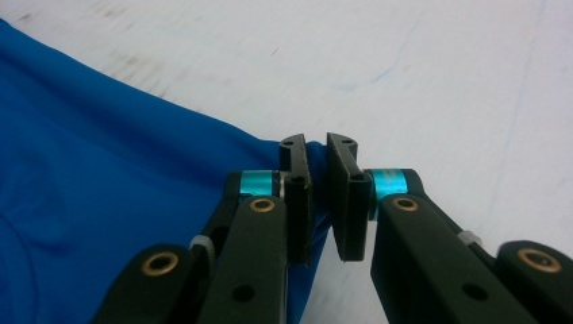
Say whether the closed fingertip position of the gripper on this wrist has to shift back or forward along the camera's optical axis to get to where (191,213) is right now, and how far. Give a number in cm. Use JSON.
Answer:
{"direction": "forward", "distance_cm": 2.1}

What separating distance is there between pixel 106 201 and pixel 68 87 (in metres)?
0.096

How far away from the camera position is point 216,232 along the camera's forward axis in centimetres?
7.1

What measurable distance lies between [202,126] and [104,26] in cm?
15.2

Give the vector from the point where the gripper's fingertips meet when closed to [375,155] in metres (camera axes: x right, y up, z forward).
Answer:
(0.037, 0.009, 0.039)

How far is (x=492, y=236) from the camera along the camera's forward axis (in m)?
0.125

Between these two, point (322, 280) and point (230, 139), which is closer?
point (322, 280)

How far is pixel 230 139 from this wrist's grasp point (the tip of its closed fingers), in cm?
6.0

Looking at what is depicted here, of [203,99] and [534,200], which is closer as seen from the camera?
[534,200]

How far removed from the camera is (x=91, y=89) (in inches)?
7.07

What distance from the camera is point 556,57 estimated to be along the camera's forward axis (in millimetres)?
180

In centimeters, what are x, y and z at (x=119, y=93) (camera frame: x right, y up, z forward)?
(-10.1, 4.1, 17.7)

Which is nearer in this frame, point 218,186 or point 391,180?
point 391,180

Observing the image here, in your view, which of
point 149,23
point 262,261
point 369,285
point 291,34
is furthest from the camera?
point 149,23

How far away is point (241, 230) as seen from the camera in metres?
0.063

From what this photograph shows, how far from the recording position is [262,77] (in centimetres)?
18.8

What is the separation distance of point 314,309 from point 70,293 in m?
0.092

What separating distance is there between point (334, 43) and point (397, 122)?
0.076 m

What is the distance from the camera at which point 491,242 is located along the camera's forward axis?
124 millimetres

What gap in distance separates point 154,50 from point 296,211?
0.188 m

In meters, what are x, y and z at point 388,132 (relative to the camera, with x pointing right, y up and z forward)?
(0.055, 0.015, 0.158)

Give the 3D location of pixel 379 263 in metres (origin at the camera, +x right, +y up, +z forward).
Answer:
(0.023, -0.026, 0.073)

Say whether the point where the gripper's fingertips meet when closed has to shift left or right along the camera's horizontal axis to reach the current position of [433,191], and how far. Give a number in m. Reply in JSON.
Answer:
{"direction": "right", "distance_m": 0.061}

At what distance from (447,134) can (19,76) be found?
27.1 cm

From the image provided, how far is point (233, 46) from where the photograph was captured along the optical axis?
0.681 ft

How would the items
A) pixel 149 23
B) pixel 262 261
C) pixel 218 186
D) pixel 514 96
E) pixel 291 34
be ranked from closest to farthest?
1. pixel 262 261
2. pixel 218 186
3. pixel 514 96
4. pixel 291 34
5. pixel 149 23

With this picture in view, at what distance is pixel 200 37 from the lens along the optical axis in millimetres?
216
